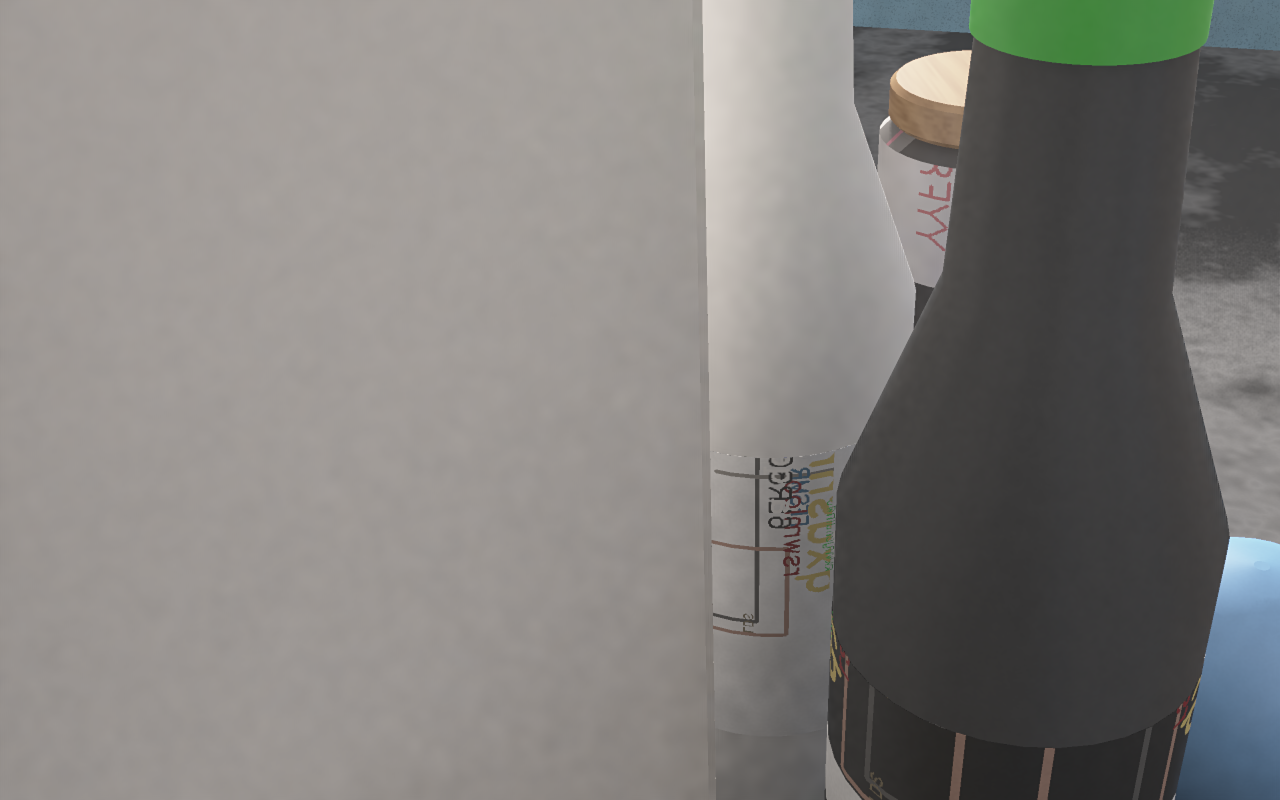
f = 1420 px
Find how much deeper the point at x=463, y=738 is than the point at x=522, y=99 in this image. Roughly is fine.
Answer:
4 centimetres
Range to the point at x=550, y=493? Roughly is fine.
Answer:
21 centimetres
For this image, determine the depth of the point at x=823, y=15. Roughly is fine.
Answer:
25 centimetres
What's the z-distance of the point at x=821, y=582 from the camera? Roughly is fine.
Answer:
30 centimetres
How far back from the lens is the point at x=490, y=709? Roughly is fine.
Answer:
22 centimetres
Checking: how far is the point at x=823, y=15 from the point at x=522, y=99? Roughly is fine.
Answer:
10 centimetres
